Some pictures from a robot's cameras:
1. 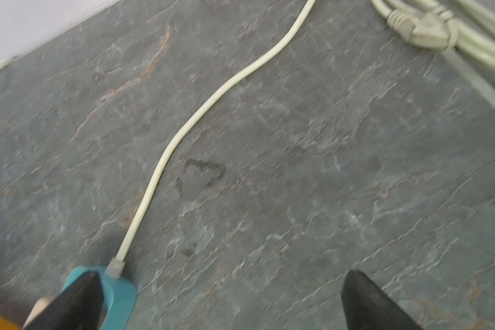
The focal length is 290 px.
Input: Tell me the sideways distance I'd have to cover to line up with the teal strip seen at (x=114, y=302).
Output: It's 7.7 centimetres left.
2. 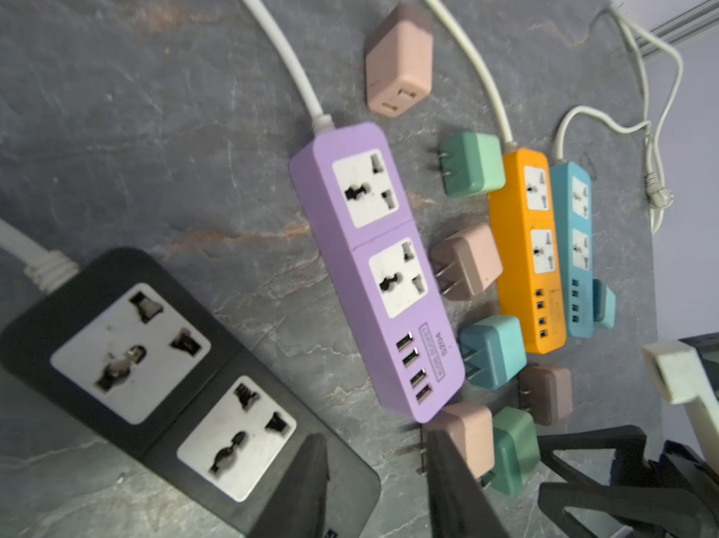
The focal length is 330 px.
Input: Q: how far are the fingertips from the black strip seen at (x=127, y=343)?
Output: The gap is 9.0 centimetres.
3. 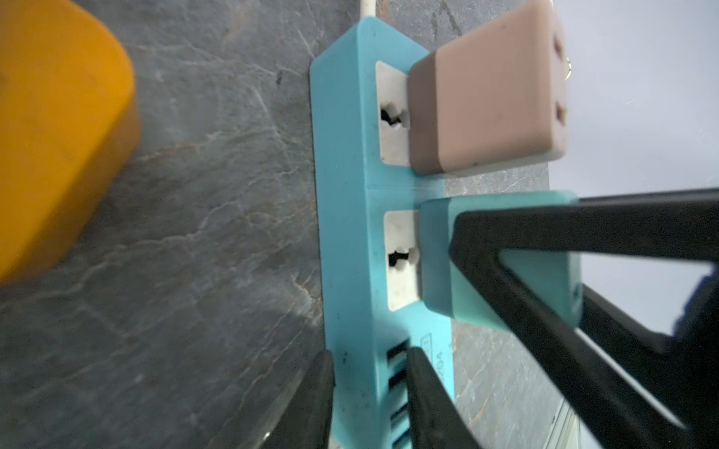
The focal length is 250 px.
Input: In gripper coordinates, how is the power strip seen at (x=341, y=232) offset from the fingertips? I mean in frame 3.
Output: 0.7 centimetres left, 4.1 centimetres up and 2.2 centimetres forward, gripper frame.
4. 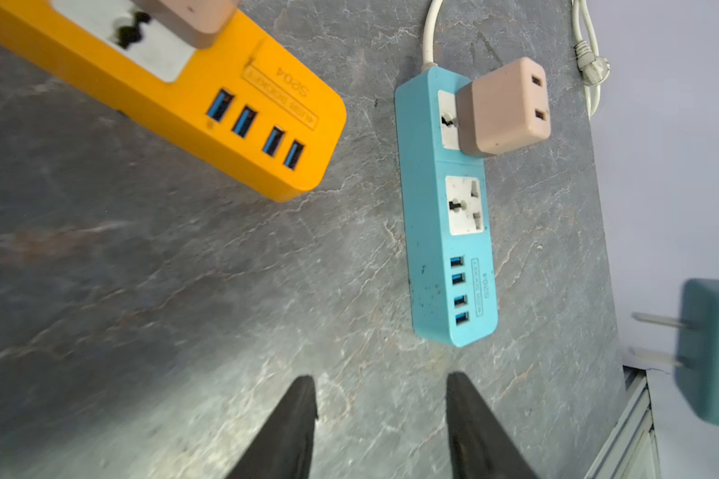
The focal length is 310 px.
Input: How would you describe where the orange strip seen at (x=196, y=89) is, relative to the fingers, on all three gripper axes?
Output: 6.2 centimetres left, 7.6 centimetres up and 5.7 centimetres forward to reach the orange strip seen at (x=196, y=89).
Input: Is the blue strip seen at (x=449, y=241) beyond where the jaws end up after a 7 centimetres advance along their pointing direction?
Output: yes
